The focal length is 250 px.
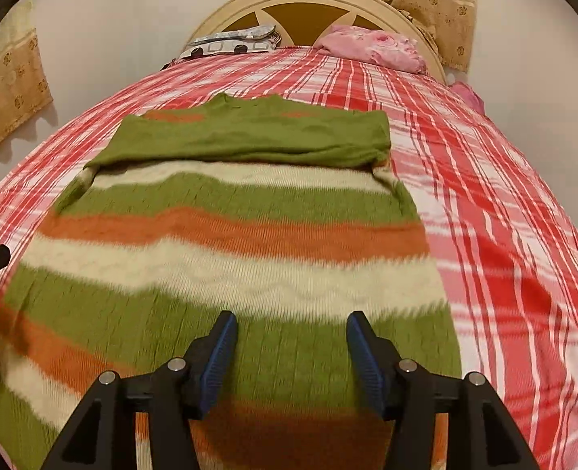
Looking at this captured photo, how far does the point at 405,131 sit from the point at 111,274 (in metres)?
0.405

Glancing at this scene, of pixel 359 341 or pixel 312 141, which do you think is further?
pixel 312 141

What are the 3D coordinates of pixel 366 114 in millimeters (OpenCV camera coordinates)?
(107, -171, 306)

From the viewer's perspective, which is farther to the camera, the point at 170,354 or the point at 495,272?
the point at 495,272

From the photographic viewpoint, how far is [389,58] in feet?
2.869

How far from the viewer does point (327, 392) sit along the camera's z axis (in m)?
0.095

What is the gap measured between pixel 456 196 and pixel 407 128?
180 millimetres

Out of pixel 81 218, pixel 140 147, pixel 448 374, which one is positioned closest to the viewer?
pixel 448 374

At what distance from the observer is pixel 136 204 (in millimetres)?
188

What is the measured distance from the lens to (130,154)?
0.755 ft

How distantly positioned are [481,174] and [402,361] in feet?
1.098

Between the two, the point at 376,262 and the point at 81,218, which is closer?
the point at 376,262

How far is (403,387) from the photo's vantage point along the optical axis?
0.205ft

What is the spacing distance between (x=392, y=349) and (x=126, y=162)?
32.1 centimetres

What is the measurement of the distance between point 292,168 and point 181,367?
19.1cm

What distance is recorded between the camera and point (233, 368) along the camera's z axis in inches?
4.00

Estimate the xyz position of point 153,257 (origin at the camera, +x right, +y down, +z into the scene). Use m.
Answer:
(-0.082, 0.012, 0.134)

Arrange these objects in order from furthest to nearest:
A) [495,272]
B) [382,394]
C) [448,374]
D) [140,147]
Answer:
1. [140,147]
2. [495,272]
3. [448,374]
4. [382,394]

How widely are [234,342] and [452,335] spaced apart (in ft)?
0.371

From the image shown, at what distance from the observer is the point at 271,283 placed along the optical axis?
0.134 meters

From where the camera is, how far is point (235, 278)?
0.441 ft

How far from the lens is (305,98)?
0.384 m

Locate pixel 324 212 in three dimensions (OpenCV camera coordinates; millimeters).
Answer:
(26, -16, 178)
